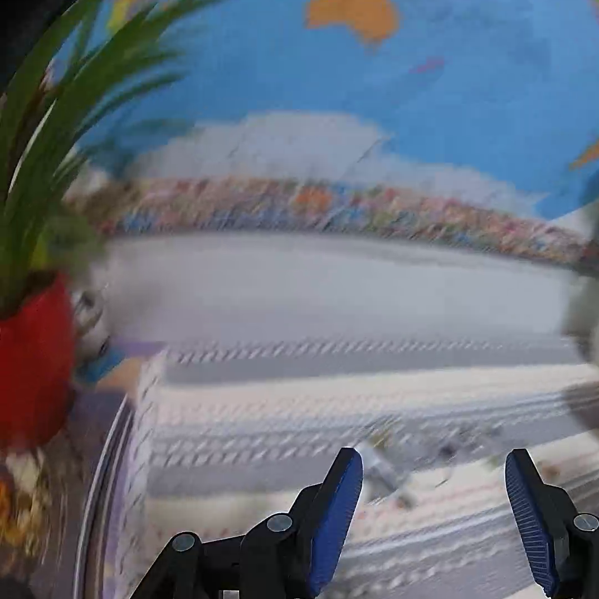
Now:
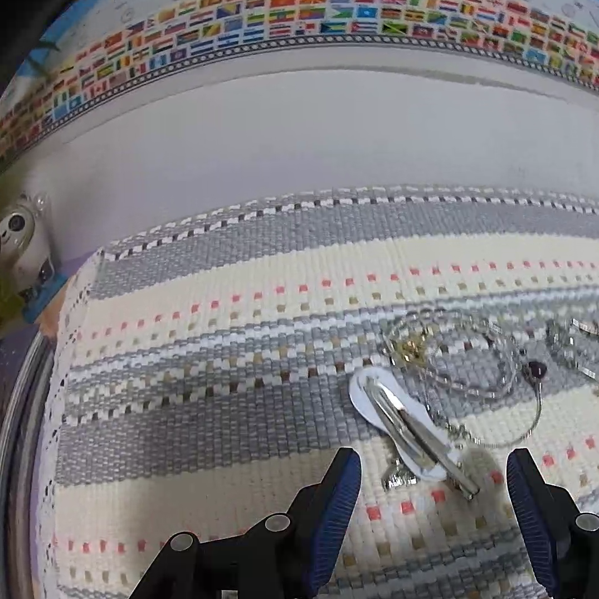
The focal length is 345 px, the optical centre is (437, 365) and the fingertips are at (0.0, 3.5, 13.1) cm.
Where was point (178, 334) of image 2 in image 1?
[222, 418]
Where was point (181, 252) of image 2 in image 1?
[226, 367]
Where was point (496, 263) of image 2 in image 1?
[430, 388]
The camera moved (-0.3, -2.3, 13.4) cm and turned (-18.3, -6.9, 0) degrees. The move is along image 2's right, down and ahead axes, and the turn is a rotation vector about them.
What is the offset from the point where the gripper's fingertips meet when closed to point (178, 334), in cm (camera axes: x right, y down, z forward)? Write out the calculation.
In image 1: (222, 418)
Lens distortion: too large to triangulate
Depth ≈ 14.1 cm
Right of the camera ≈ -13.4 cm
Down from the camera ≈ -1.6 cm
From the fingertips = (right, down, depth) - fingertips = (-13.4, -1.6, 14.1) - (0.0, 3.5, 13.1) = (-13.4, -5.1, 1.0) cm
Between the fingers? no
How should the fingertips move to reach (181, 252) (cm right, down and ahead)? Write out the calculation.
In image 1: (226, 367)
Lens distortion: too large to triangulate
Depth ≈ 16.8 cm
Right of the camera ≈ -16.5 cm
Down from the camera ≈ -7.3 cm
From the fingertips = (right, down, depth) - fingertips = (-16.5, -7.3, 16.8) - (0.0, 3.5, 13.1) = (-16.5, -10.8, 3.7) cm
Between the fingers? no
